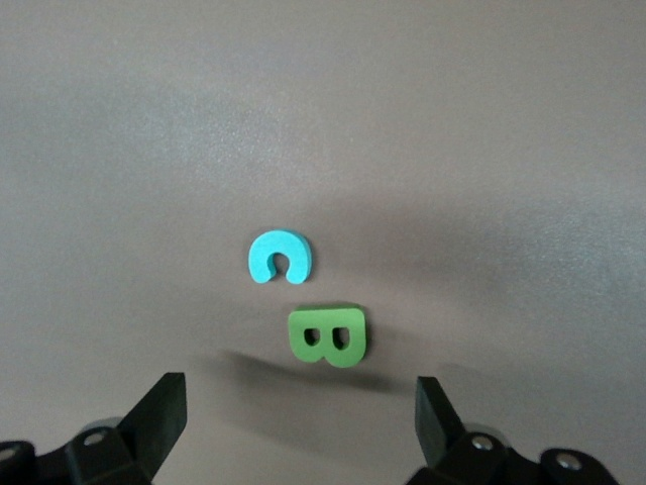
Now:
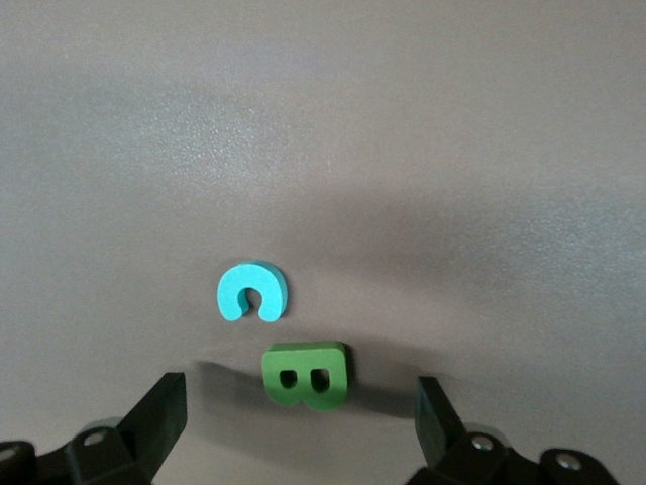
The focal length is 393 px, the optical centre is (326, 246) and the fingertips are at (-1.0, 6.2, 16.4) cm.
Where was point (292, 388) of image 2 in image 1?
[315, 345]
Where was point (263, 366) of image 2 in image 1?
[289, 324]
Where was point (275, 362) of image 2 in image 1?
[299, 321]
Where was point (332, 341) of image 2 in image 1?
[352, 303]
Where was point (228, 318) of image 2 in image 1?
[258, 281]
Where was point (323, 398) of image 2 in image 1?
[343, 355]
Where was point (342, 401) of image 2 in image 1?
[361, 358]
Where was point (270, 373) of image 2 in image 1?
[295, 331]
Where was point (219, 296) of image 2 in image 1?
[250, 260]
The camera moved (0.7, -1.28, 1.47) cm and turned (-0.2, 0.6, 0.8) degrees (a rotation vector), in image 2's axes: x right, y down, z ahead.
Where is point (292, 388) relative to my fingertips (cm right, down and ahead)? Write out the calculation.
In image 1: (315, 345)
Lens distortion: small
Corrected for the turn = (315, 345) rotated by (0.2, -0.6, -0.8) degrees = (312, 344)
Parallax in y = 344 - 388 = -44 px
Pixels from centre = 344 - 246 = 98 px
Depth = (focal length · move down - pixels from centre · move ahead) / parallax = (393 · (-1.28) - 98 · 1.47) / (-44) = (-503.04 - 144.06) / (-44) = -647.1 / (-44) = 14.7 cm
Right of the camera = (x - centre x) · depth / focal length = (292 - 326) · 14.7 / 393 = -1.3 cm
Down from the camera = (y - centre y) · depth / focal length = (388 - 246) · 14.7 / 393 = 5.3 cm
Offset = (right, down, depth) - fingertips = (-1.3, 5.3, 14.7) - (-1.0, 6.2, 16.4) = (-0.3, -0.9, -1.7) cm
Between the fingers? maybe
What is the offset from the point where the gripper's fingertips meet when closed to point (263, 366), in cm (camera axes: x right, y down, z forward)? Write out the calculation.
In image 1: (289, 324)
Lens distortion: small
Corrected for the turn = (289, 324) rotated by (0.2, -0.6, -0.8) degrees = (286, 323)
Parallax in y = 323 - 366 = -43 px
Pixels from centre = 323 - 246 = 77 px
Depth = (focal length · move down - pixels from centre · move ahead) / parallax = (393 · (-1.28) - 77 · 1.47) / (-43) = (-503.04 - 113.19) / (-43) = -616.23 / (-43) = 14.3 cm
Right of the camera = (x - centre x) · depth / focal length = (263 - 326) · 14.3 / 393 = -2.3 cm
Down from the camera = (y - centre y) · depth / focal length = (366 - 246) · 14.3 / 393 = 4.4 cm
Offset = (right, down, depth) - fingertips = (-2.3, 4.4, 14.3) - (-1.0, 6.2, 16.4) = (-1.3, -1.8, -2.1) cm
Between the fingers? no
